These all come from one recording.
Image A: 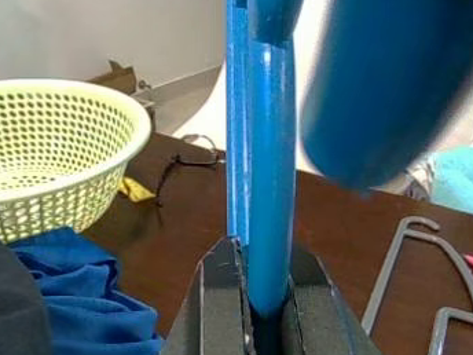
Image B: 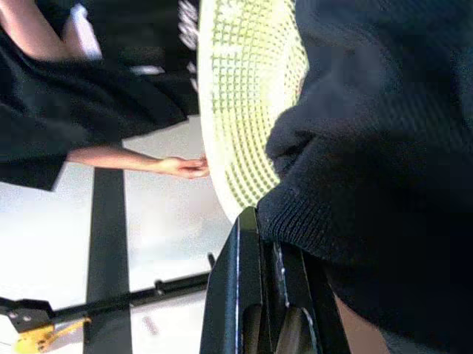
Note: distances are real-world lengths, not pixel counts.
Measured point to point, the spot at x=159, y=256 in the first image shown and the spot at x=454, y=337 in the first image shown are 0.24 m apart.
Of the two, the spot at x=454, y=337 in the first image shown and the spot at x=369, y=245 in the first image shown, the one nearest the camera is the spot at x=454, y=337 in the first image shown.
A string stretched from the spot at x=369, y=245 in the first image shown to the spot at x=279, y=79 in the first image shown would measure 0.46 m.
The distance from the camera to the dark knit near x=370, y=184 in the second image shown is 0.07 m.
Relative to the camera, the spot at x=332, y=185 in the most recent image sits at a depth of 0.07 m.
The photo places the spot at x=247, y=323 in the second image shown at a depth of 0.06 m.
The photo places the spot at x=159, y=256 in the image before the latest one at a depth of 0.48 m.
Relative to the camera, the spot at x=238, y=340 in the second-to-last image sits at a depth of 0.07 m.
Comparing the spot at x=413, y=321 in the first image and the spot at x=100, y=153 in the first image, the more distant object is the spot at x=100, y=153 in the first image.
